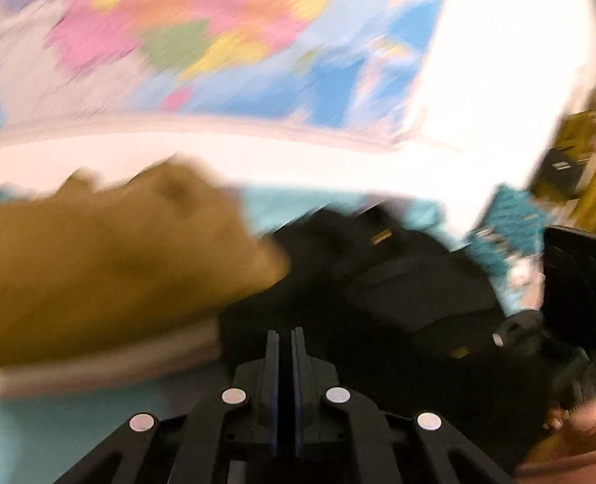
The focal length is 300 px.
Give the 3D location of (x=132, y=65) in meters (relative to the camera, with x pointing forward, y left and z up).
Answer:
(0.280, 0.199, 0.225)

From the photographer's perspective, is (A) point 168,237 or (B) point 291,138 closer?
(A) point 168,237

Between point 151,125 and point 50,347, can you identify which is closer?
point 50,347

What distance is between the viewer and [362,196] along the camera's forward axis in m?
0.597

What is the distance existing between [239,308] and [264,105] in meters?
0.303

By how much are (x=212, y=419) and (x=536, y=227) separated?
1091 millimetres

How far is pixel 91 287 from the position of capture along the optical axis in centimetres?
17.4

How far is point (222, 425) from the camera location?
0.061 m

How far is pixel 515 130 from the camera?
28.27 inches

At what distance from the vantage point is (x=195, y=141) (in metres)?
0.389

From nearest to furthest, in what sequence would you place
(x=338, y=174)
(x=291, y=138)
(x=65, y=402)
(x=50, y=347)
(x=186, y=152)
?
(x=50, y=347) < (x=65, y=402) < (x=186, y=152) < (x=291, y=138) < (x=338, y=174)

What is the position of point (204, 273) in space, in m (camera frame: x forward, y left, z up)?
(0.219, 0.072, -0.024)

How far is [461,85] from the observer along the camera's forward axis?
52.2 cm

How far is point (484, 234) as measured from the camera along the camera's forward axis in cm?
95.7

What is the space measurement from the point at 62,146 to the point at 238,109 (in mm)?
254

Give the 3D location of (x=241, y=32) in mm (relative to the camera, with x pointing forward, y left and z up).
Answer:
(315, 68, 277)

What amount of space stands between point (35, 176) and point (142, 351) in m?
0.323

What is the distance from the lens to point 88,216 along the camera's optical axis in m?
0.204

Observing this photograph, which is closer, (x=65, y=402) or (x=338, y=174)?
(x=65, y=402)

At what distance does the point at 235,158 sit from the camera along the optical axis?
0.435 meters

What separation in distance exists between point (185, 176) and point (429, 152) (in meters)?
0.528

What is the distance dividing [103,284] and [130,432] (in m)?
0.162

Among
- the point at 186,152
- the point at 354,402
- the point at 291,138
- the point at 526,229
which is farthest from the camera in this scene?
the point at 526,229
